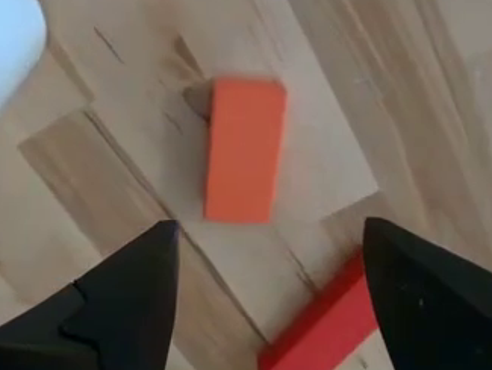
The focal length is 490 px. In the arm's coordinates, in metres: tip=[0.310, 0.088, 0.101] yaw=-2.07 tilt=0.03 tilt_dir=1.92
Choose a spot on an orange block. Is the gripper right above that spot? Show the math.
Orange block: at (249, 100)
Where the gripper would land: (261, 112)
Error right in the image: about -0.005 m
Error up in the image: about 0.005 m
Image right, in the arm's axes = (cos(yaw), sin(yaw)) = (cos(-2.07), sin(-2.07)) = (-0.479, -0.878)
Image up, in the arm's axes = (-sin(yaw), cos(yaw)) = (0.878, -0.479)
Move = error right * image right + error up * image up = -0.005 * (-0.479, -0.878) + 0.005 * (0.878, -0.479) = (0.007, 0.002) m
Goal = tip + move = (0.310, 0.088) + (0.007, 0.002) = (0.317, 0.090) m
Length of the move = sqrt(0.007^2 + 0.002^2) = 0.007 m
Lined up (within 0.02 m)? 0.007 < 0.02, so yes
